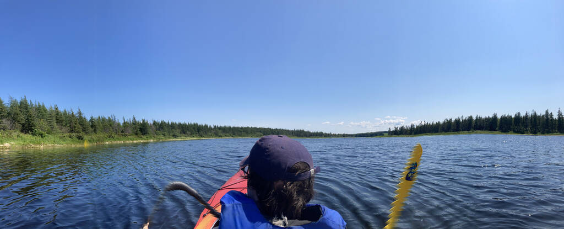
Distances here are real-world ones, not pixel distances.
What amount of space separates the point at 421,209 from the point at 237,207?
7.10 metres

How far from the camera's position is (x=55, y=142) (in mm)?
43062

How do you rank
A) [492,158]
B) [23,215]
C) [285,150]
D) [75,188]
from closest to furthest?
1. [285,150]
2. [23,215]
3. [75,188]
4. [492,158]

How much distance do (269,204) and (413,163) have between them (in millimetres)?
2888

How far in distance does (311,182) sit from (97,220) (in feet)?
26.3

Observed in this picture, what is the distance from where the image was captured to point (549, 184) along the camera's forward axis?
27.7 ft

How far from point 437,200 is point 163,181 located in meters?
12.8

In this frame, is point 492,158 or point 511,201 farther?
point 492,158

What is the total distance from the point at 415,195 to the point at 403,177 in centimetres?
554

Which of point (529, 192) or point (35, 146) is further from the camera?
point (35, 146)

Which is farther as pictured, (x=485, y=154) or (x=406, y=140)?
(x=406, y=140)

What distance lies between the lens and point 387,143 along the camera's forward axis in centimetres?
4594

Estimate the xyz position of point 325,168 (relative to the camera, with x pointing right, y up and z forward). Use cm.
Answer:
(299, -369, 1355)

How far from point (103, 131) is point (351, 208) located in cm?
8972

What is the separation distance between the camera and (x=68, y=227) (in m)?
5.82

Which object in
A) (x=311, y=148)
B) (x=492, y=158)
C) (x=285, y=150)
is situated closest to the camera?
(x=285, y=150)

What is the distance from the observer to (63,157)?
2153cm

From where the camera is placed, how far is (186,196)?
8125 millimetres

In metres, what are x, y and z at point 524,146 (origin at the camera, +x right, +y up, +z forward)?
(33.81, -4.46, 27.39)

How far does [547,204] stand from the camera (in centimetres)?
634

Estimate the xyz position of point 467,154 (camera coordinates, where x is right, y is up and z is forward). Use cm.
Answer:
(1785, -381, 1883)

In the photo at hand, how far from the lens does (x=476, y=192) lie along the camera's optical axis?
303 inches

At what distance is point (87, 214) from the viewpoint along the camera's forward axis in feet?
21.9
